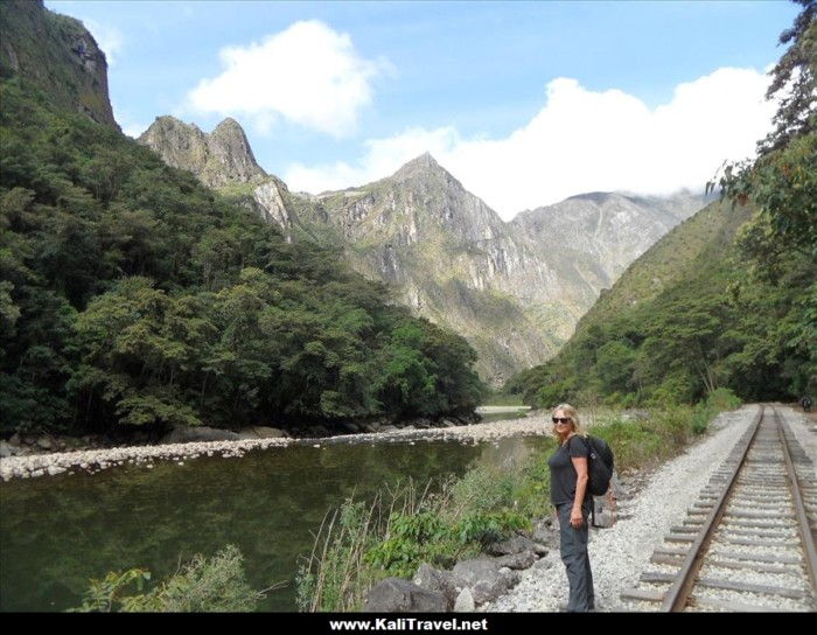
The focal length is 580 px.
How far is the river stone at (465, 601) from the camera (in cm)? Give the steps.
Edges: (464, 587), (464, 612)
Physical span ≈ 23.8 cm
Span in pixels = 612 - 587 = 25 px
Depth = focal length × physical span / span in pixels = 580 × 23.8 / 25 = 552.2 cm
